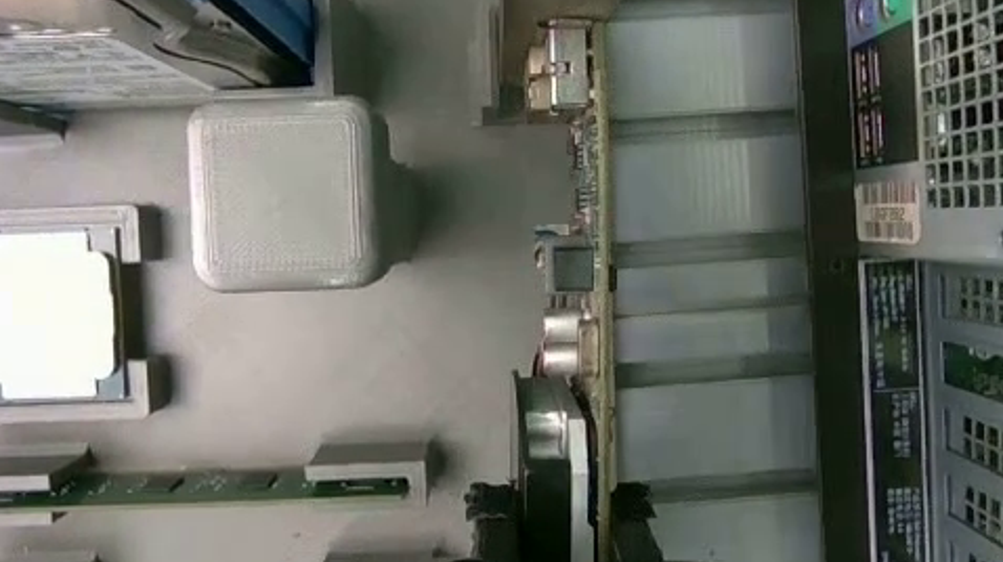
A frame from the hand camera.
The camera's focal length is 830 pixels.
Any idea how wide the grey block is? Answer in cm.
Roughly 2.9 cm.
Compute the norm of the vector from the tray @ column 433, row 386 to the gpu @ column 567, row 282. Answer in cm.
Roughly 12.3 cm.
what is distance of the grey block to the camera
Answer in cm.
Roughly 12.2 cm.
